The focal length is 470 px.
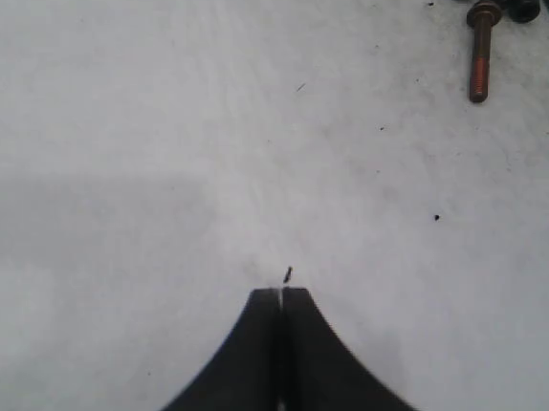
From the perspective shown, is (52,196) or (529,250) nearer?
(52,196)

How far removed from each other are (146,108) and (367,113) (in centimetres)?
10.9

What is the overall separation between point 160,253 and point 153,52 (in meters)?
0.095

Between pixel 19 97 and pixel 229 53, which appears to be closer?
pixel 19 97

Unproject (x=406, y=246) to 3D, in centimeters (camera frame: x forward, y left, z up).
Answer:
(21.2, -5.9, -1.8)

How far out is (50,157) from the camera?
174mm

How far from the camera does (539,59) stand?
0.317m

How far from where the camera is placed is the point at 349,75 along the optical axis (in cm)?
24.7

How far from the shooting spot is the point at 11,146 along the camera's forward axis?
0.562ft

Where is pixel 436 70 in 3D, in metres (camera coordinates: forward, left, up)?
(0.273, -0.094, 0.078)

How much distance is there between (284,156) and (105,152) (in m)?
0.075

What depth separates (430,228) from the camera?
0.221 m

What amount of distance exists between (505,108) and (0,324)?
27.4 cm

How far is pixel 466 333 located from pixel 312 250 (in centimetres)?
7.6

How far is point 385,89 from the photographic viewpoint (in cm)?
25.2

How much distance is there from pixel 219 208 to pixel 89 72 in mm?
78

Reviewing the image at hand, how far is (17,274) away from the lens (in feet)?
0.507

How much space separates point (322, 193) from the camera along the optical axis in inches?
8.22

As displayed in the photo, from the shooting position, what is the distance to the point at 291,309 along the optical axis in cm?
10.4

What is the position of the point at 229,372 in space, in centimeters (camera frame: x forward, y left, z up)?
(8.0, 0.8, -2.8)
